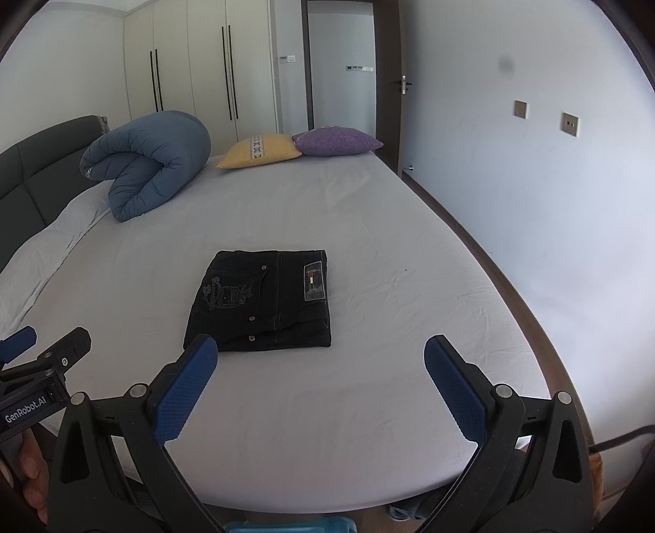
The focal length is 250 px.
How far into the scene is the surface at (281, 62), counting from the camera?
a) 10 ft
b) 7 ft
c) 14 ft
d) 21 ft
b

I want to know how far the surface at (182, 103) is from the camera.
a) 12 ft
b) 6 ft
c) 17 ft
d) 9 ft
b

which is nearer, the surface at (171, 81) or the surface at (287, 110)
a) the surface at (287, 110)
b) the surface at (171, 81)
b

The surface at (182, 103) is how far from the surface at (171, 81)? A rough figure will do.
1 ft

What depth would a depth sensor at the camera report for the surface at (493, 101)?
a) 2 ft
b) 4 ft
b

